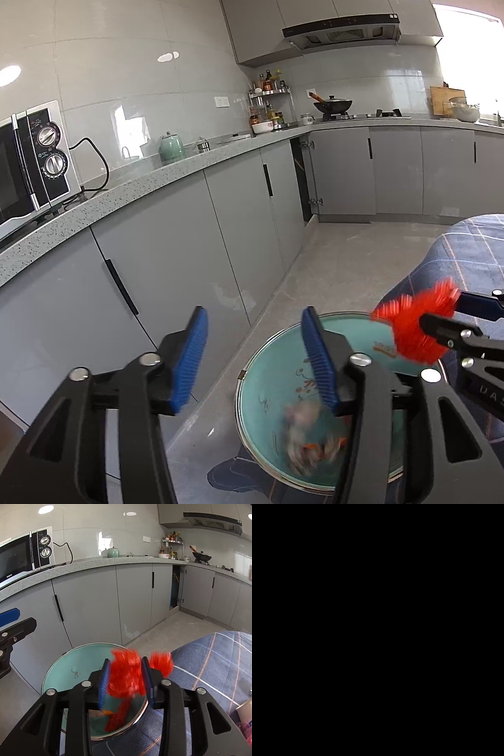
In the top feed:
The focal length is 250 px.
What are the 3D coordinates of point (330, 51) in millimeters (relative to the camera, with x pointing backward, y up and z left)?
(-1608, 1813, -704)

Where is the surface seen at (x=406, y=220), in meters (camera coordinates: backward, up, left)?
(-1.628, 0.243, -1.184)

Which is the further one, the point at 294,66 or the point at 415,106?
the point at 294,66

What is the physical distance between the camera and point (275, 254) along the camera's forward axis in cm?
120.5

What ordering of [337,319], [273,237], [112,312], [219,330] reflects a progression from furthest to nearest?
[273,237] > [219,330] > [112,312] > [337,319]

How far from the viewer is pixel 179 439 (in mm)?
656

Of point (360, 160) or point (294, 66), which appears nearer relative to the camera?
point (360, 160)

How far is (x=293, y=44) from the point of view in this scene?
4.845ft

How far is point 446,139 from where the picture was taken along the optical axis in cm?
117.9

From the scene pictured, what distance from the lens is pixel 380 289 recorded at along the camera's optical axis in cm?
114.7

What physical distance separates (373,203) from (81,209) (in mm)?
1818

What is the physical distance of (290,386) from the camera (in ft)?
1.08

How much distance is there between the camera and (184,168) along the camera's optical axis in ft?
2.03

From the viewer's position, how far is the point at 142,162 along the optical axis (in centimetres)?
114.4

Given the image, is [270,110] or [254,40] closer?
[254,40]

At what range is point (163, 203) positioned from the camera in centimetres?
59.5

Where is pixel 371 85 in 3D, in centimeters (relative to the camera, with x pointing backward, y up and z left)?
(-163.0, 146.4, -104.2)

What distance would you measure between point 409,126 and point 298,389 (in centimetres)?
173.0

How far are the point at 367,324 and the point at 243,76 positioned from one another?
2.31m

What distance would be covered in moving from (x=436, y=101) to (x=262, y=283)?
2.06 metres

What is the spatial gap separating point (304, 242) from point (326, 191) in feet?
1.57

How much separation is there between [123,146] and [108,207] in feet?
2.66

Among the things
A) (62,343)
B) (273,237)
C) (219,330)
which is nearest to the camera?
(62,343)
